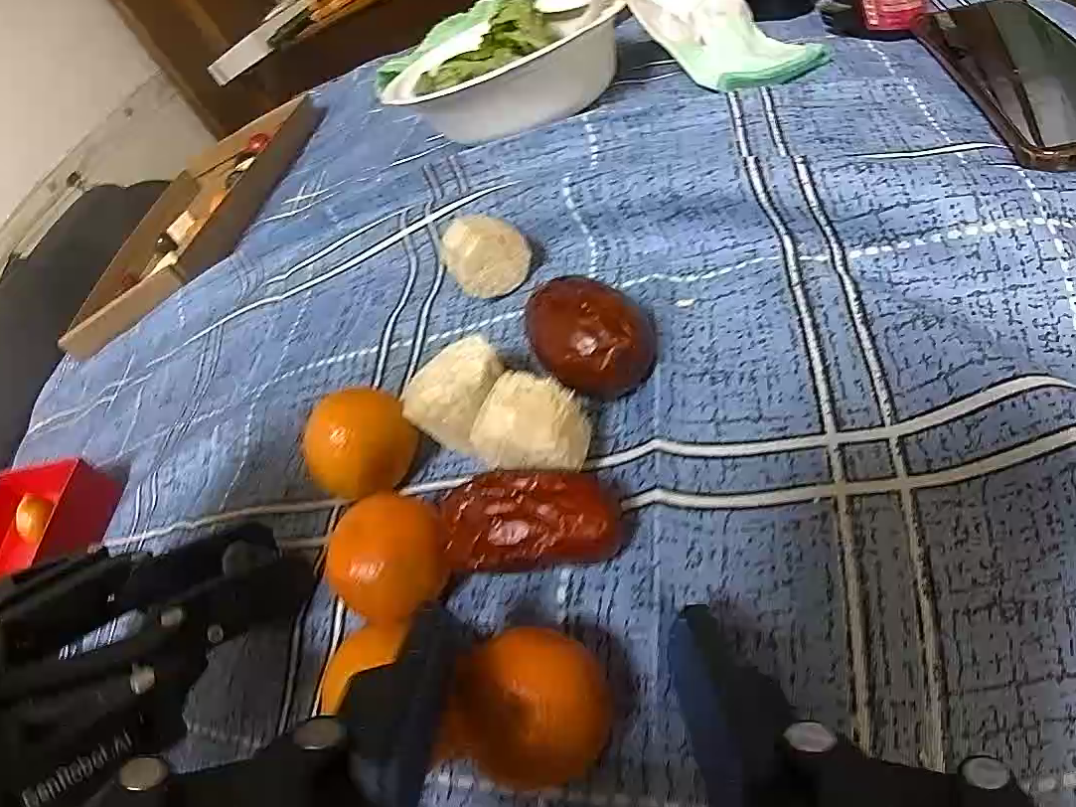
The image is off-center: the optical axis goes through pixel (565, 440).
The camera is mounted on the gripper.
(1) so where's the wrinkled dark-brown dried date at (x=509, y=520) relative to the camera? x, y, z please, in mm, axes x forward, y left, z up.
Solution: (140, 11, -14)
